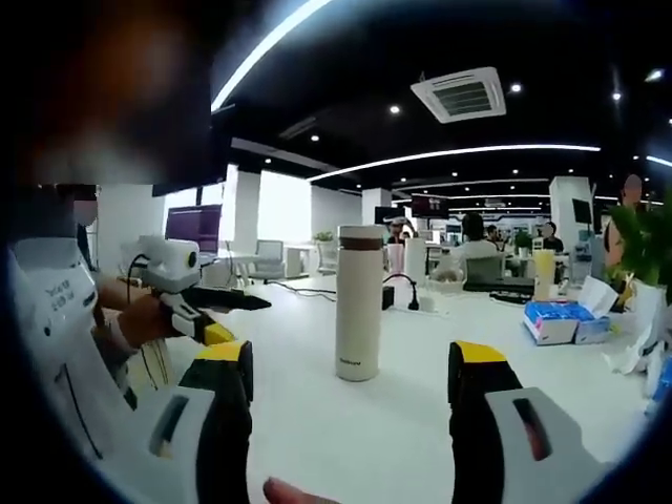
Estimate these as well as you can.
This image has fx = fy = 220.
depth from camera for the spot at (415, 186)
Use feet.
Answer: Close to 17.5 ft.
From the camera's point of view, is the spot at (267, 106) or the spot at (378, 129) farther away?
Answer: Farther: the spot at (378, 129)
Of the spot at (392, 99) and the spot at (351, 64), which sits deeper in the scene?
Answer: The spot at (392, 99) is further.
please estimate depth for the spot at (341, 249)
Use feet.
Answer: That's 0.9 ft.
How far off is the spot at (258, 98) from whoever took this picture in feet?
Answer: It's roughly 8.2 ft from the lens.
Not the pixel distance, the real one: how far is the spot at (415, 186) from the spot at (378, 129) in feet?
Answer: About 7.6 ft apart.
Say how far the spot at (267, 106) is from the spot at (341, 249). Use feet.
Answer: Best guess: 11.5 ft.
